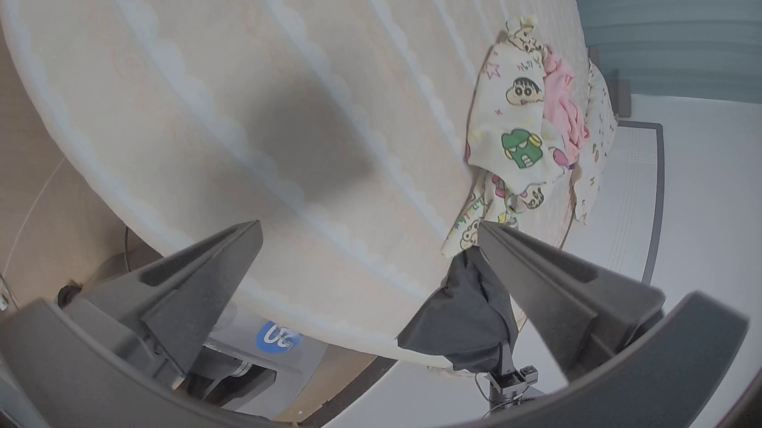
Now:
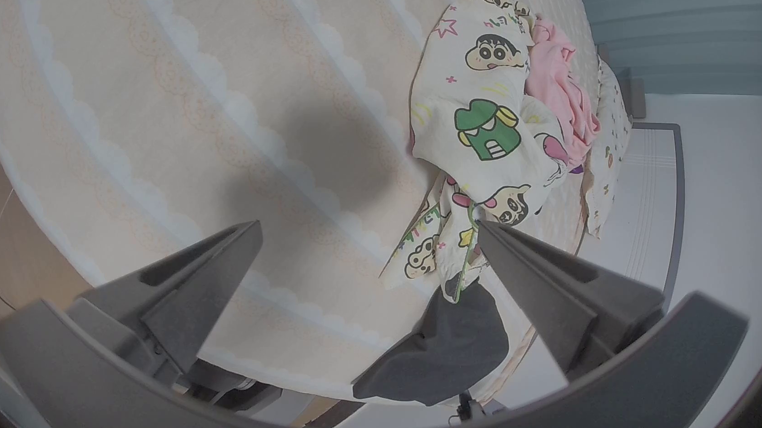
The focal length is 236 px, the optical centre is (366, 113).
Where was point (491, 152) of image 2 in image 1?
[525, 162]
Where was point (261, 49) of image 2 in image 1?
[390, 98]
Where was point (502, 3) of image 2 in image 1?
[529, 49]
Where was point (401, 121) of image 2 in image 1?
[461, 139]
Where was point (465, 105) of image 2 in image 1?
[508, 131]
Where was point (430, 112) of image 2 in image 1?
[483, 134]
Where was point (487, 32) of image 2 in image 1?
[520, 75]
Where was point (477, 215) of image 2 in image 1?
[510, 202]
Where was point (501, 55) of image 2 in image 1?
[529, 93]
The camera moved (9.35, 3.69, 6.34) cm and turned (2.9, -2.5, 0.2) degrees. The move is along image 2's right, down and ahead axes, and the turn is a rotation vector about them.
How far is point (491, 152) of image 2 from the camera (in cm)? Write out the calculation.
In image 1: (525, 162)
Lens distortion: too large to triangulate
Estimated depth ≈ 14.5 cm
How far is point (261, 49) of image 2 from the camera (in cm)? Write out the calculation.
In image 1: (390, 98)
Lens distortion: small
Corrected for the turn = (390, 98) rotated by (-2.9, 2.5, -0.2) degrees = (400, 110)
Disparity in x = 400 - 261 = 139 px
Pixels from centre = 400 - 366 = 34 px
Depth = (focal length * move right - pixels from centre * move ahead) / disparity = (236 * 9.35 - 34 * 6.34) / 139 = (2206.6 - 215.56) / 139 = 1991.04 / 139 = 14.3 cm
